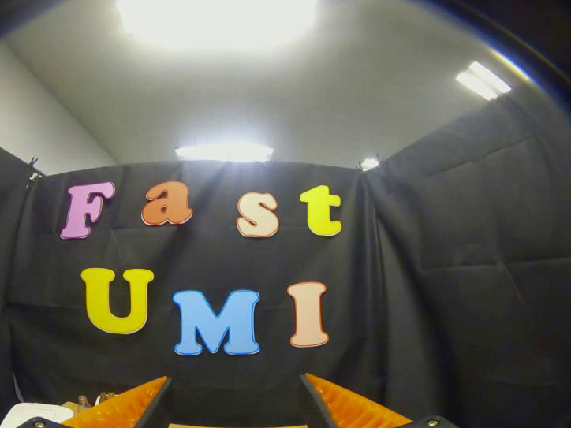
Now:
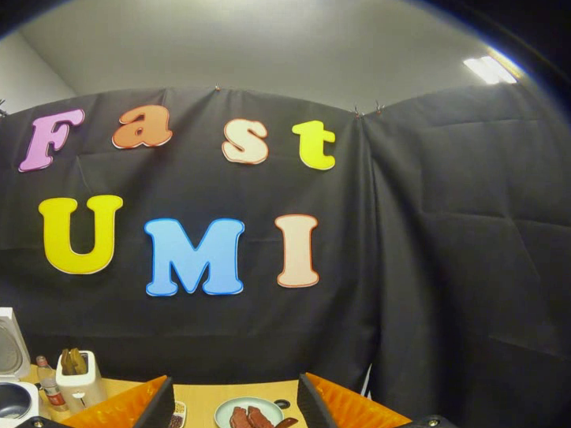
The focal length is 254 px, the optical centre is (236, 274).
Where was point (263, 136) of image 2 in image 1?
[273, 208]
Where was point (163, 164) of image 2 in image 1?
[186, 240]
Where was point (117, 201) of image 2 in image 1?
[149, 274]
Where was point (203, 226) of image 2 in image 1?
[223, 297]
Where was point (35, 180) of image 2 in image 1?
[75, 247]
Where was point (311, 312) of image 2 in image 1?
[322, 368]
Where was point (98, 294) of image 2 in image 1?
[133, 350]
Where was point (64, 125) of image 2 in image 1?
[97, 197]
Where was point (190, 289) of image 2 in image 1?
[213, 350]
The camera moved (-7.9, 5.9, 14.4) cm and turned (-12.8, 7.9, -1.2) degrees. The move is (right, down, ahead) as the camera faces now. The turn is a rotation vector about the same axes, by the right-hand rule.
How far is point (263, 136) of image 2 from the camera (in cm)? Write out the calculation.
Match in image 1: (273, 208)
Lens distortion: too large to triangulate
Depth: about 89.9 cm
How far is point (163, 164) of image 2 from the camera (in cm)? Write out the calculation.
Match in image 1: (186, 240)
Lens distortion: too large to triangulate
Depth: about 81.7 cm
